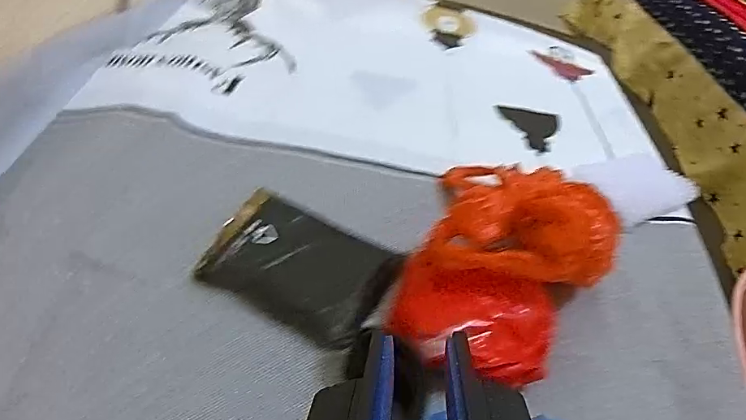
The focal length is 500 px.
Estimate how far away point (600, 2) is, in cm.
106.2
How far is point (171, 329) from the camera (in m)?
0.190
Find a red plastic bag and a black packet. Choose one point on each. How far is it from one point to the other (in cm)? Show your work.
Red plastic bag: pixel (507, 313), depth ≈ 21.2 cm
Black packet: pixel (313, 275), depth ≈ 22.5 cm
Difference across the image ≈ 8.8 cm
Depth difference = 22.5 − 21.2 = 1.3 cm
Straight-line distance = √(difference across the image² + depth difference²) = √(8.8² + 1.3²) = 8.9 cm
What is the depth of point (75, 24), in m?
0.281
